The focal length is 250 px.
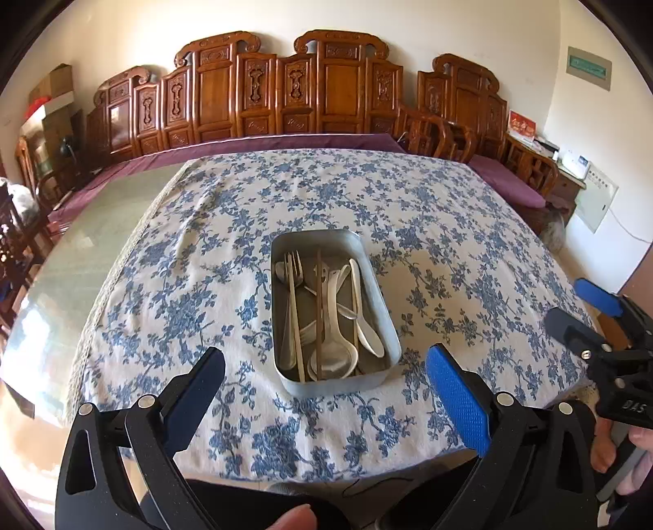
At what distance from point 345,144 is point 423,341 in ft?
3.51

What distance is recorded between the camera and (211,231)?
0.43 metres

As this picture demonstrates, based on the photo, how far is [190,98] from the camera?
100.9 cm

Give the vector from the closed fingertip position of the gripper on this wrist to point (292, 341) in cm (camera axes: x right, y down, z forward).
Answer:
(-3.6, 3.5, 13.6)

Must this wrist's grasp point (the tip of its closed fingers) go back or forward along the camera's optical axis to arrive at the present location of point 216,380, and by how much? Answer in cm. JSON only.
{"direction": "back", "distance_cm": 2.9}

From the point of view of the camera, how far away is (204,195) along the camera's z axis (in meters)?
0.51

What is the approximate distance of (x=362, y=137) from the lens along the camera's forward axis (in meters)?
1.19

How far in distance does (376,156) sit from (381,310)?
0.61 m

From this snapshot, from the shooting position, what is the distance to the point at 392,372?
27.0 cm

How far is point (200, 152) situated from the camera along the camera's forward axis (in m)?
1.04

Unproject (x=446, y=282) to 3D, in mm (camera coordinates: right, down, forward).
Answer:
(191, 8, 368)

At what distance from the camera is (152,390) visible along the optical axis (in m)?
0.23

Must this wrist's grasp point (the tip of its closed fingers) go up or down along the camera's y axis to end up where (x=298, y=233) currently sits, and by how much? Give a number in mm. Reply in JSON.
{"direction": "up", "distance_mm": 96}

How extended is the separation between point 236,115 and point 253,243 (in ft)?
3.82

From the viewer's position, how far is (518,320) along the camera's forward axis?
319 mm

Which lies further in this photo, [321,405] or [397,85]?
[397,85]

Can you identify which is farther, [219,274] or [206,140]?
[206,140]

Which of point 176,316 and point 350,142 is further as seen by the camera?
point 350,142

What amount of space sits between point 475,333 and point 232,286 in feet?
1.17

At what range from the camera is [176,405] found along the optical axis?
67 millimetres

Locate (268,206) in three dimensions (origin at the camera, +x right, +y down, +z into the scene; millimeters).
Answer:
(-116, -143, 481)

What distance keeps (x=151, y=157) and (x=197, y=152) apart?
373 mm

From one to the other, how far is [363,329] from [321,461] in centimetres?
15.5

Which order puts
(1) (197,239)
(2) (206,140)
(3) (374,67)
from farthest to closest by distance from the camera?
(2) (206,140), (3) (374,67), (1) (197,239)

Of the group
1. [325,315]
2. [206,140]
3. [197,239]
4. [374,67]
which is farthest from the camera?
[206,140]

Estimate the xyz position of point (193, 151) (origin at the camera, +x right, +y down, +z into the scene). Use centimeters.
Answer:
(-70.1, -66.7, 106.7)

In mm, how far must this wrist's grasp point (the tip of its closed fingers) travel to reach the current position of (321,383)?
98
